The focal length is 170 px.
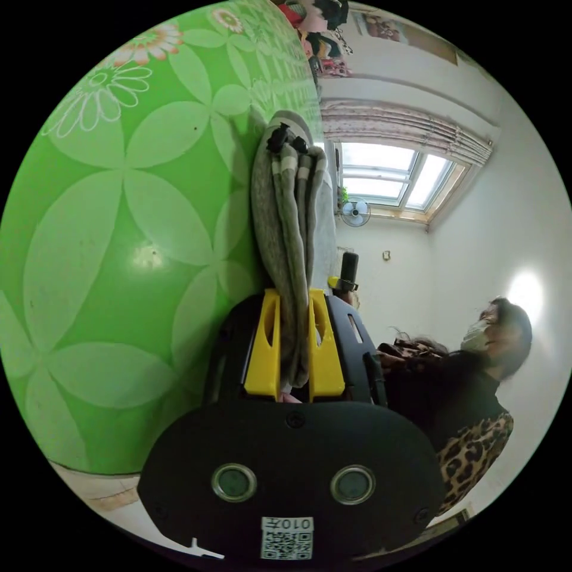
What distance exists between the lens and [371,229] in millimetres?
3561

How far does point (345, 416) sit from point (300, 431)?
16 mm

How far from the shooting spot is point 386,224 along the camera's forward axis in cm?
348.5

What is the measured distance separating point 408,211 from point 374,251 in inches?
58.57

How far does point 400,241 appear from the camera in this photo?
10.947 ft

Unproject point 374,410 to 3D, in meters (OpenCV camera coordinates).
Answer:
(0.031, 0.043, 0.047)

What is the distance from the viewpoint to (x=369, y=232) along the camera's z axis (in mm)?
3559

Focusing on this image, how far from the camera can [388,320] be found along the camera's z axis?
313.1 cm

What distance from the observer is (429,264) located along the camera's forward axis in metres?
3.06

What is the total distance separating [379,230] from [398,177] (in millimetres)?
1348

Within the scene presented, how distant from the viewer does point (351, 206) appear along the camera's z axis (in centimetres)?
283.9

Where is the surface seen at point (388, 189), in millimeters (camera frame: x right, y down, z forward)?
(2238, -2310, 2939)

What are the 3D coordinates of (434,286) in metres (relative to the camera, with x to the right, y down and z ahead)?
(3.317, -0.139, 2.946)

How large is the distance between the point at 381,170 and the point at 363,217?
114.2 centimetres

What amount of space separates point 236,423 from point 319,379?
0.124ft

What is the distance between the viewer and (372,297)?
330.4 centimetres

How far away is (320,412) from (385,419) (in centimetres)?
2.5

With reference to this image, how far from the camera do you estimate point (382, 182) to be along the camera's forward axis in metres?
2.76
